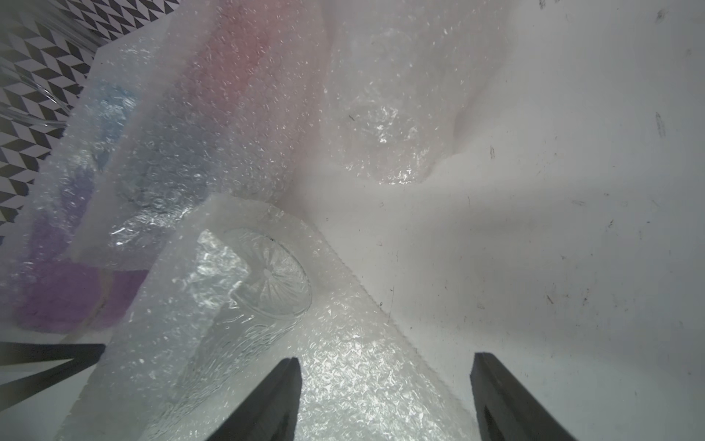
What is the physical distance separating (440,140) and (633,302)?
0.468 ft

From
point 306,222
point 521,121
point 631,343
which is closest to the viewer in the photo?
point 631,343

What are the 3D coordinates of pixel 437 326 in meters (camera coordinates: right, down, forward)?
(0.054, 0.065, 0.168)

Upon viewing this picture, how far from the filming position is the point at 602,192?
6.07 inches

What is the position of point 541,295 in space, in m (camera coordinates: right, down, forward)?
(0.113, 0.041, 0.152)

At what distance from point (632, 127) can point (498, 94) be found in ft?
0.27

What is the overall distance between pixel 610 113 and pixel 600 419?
0.564ft

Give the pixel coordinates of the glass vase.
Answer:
[263, 290]

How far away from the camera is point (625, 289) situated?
0.14m

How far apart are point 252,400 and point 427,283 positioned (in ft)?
0.44

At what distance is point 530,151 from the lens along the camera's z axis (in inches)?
6.84

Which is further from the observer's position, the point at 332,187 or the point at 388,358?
the point at 332,187

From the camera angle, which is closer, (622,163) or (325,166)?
(622,163)

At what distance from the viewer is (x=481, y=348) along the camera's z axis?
157mm

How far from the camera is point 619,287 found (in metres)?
0.14

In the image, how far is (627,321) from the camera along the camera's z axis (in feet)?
0.45

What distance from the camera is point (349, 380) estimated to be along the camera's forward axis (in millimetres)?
182

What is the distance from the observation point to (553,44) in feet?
0.61
